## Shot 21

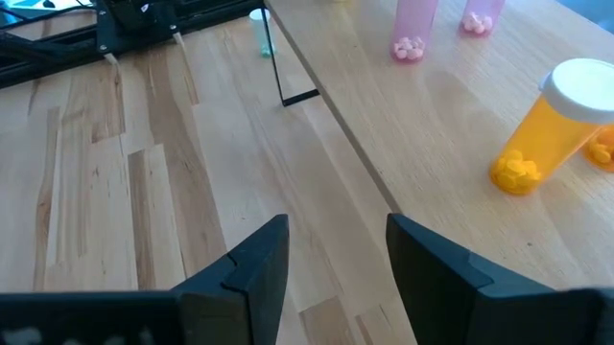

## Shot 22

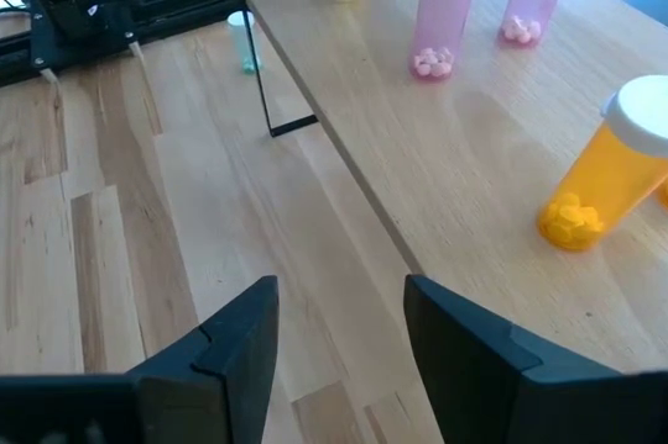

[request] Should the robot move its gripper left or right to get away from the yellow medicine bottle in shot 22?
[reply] Left
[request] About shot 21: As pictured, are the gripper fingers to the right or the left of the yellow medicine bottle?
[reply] Left
